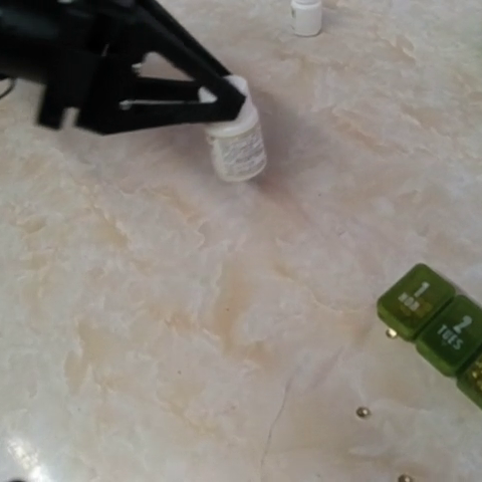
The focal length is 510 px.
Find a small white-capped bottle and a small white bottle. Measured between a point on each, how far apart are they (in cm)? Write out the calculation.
Small white-capped bottle: pixel (236, 141), depth ≈ 29.6 cm
Small white bottle: pixel (309, 15), depth ≈ 45.8 cm
Offset across the image ≈ 16.6 cm
Depth offset = 45.8 − 29.6 = 16.2 cm
Total distance = √(offset across the image² + depth offset²) = √(16.6² + 16.2²) = 23.2 cm
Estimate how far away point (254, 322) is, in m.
0.31
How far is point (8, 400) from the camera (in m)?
0.29
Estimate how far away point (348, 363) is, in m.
0.28
